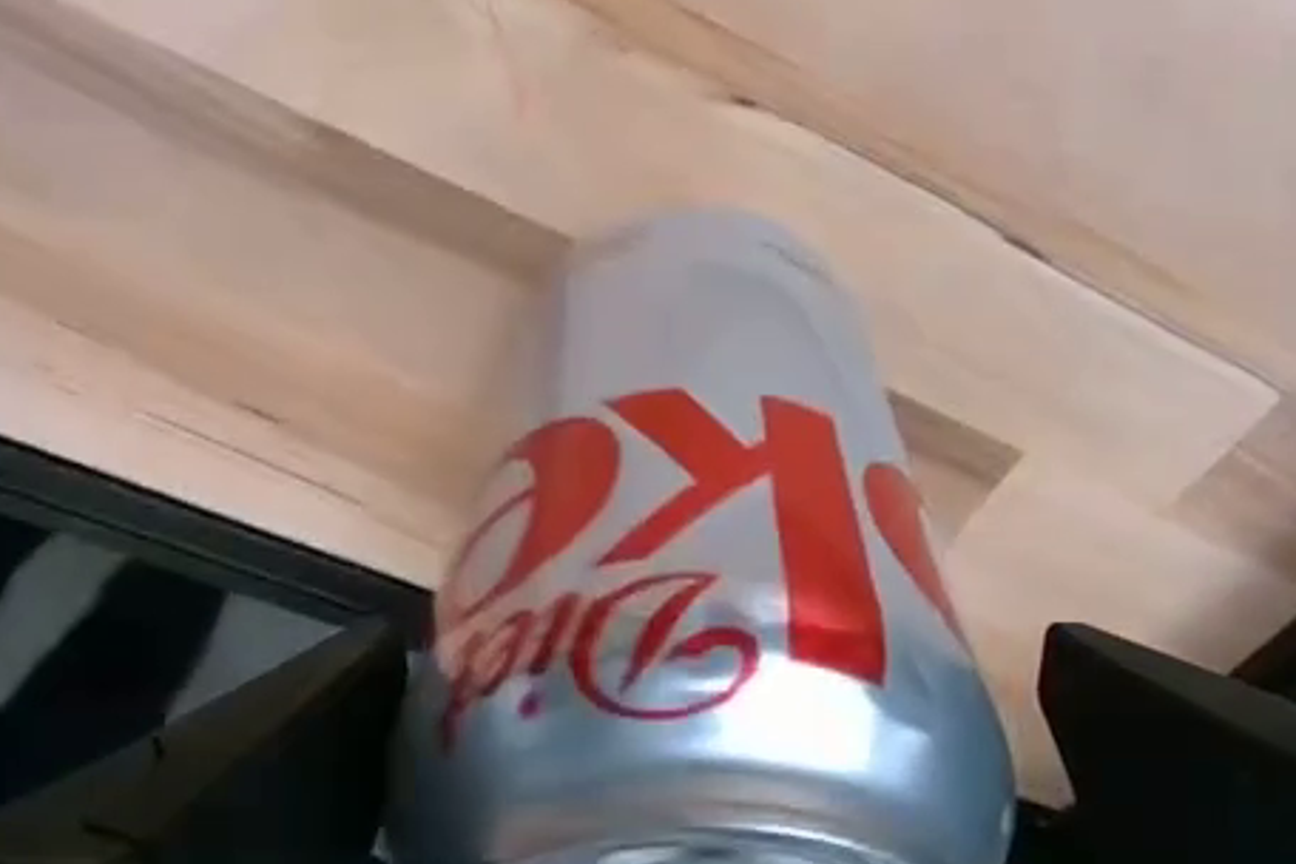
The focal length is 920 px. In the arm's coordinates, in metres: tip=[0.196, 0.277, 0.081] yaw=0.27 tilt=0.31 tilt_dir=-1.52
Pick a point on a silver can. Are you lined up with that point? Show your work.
Silver can: at (700, 694)
Spot straight below the gripper: (751, 655)
Offset right in the picture: about -0.006 m
Offset up in the picture: about 0.021 m, after correcting for the viewing angle (in raw pixels, the point is below the landing spot)
Picture right, in the arm's axes = (cos(yaw), sin(yaw)) = (cos(0.27), sin(0.27)) = (0.964, 0.267)
Picture up, in the arm's axes = (-sin(yaw), cos(yaw)) = (-0.267, 0.964)
Move = offset right * picture right + offset up * picture up = -0.006 * (0.964, 0.267) + 0.021 * (-0.267, 0.964) = (-0.011, 0.019) m
Goal = tip + move = (0.196, 0.277) + (-0.011, 0.019) = (0.185, 0.296) m
Length of the move = sqrt((-0.011)^2 + 0.019^2) = 0.022 m
Lined up (within 0.02 m)? 0.022 >= 0.02, so no
